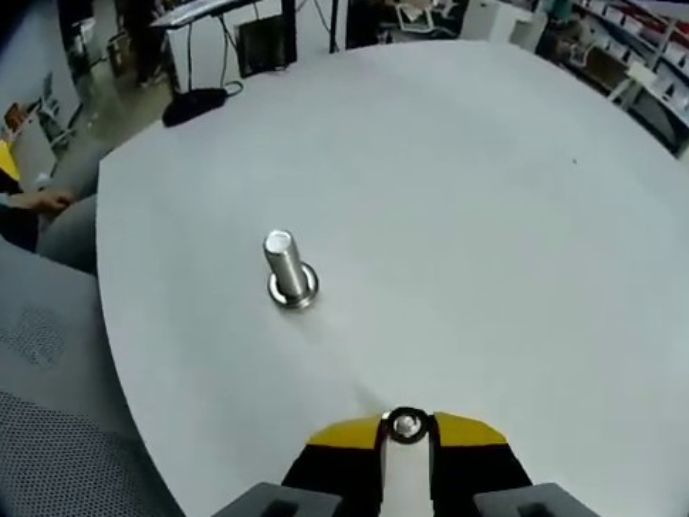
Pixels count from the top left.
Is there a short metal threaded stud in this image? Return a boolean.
True
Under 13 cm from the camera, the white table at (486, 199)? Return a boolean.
False
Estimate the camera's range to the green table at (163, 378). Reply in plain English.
The camera can't see the green table from here.
